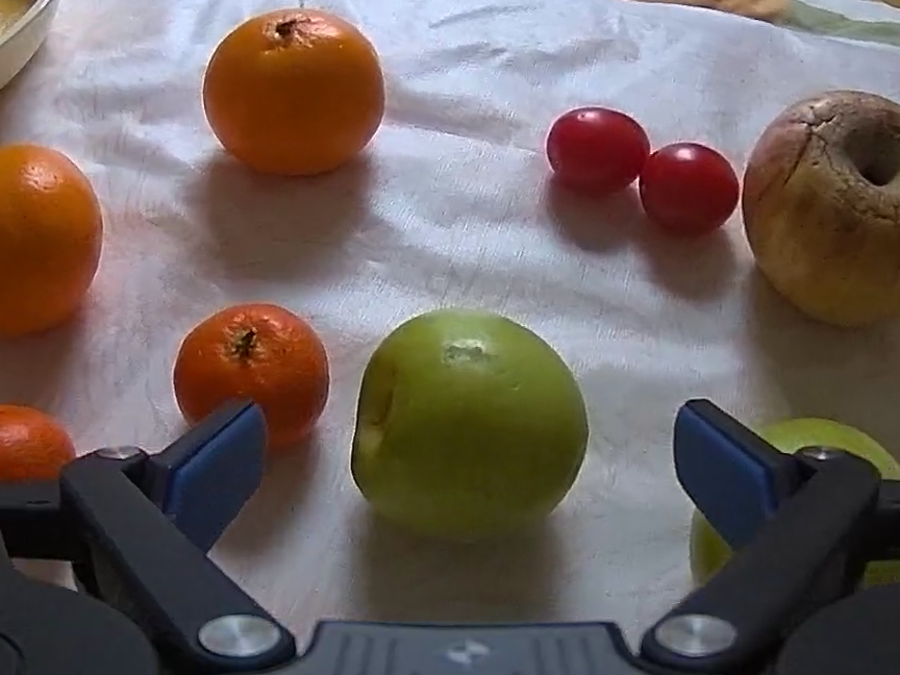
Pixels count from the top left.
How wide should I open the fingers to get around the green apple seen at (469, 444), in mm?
50 millimetres.
